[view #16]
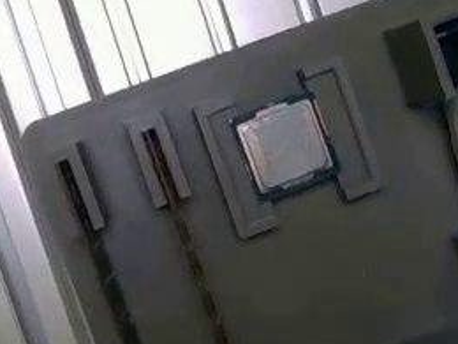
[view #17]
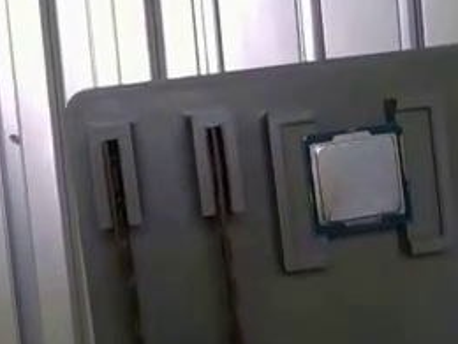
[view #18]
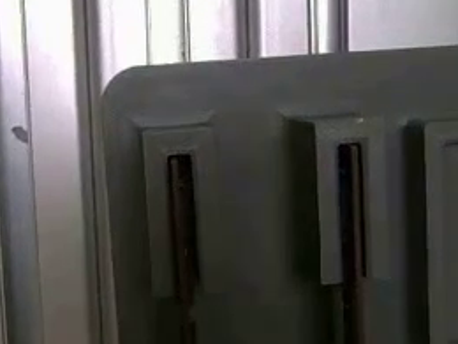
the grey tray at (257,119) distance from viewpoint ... 167 mm
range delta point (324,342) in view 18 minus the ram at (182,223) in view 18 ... 26 mm
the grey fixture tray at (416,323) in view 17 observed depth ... 276 mm
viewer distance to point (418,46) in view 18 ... 179 mm
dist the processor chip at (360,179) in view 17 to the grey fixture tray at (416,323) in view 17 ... 63 mm
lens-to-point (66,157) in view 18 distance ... 171 mm
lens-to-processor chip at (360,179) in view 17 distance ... 258 mm
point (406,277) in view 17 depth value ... 274 mm
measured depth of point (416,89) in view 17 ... 270 mm
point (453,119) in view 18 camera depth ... 171 mm
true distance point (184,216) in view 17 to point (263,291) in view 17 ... 42 mm
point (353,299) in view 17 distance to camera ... 272 mm
